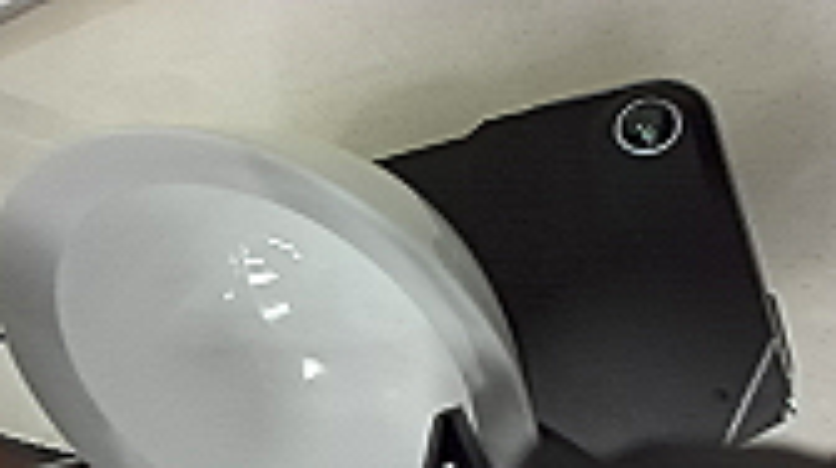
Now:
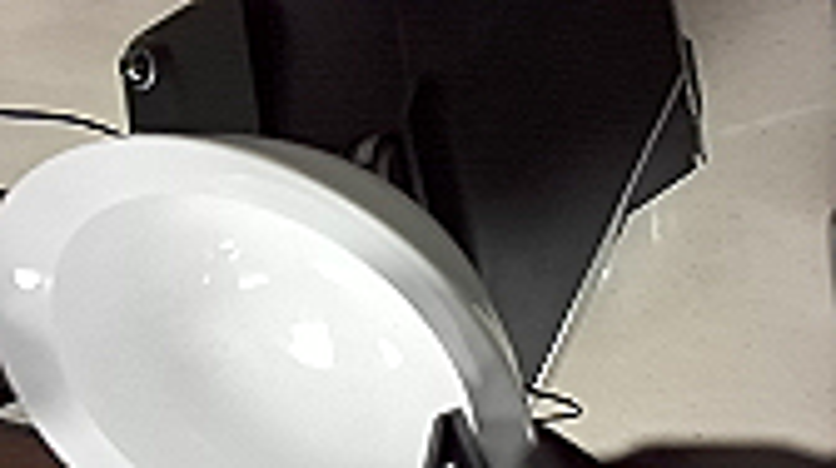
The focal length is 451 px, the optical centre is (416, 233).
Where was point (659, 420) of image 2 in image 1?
out of view
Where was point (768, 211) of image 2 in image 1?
out of view
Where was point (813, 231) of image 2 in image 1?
out of view
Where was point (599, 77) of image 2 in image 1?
[679, 321]
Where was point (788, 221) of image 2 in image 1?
out of view
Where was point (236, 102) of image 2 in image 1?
hidden
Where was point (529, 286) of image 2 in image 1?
out of view
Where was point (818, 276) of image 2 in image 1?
out of view
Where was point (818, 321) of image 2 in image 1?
out of view
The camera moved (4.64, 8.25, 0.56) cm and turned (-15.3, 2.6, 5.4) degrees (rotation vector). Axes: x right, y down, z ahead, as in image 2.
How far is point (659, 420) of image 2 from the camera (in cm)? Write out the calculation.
In image 1: out of view, so can't triangulate
Depth by eye ≈ 69.1 cm
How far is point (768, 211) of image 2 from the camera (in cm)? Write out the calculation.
In image 1: out of view, so can't triangulate
Depth by eye ≈ 59.5 cm
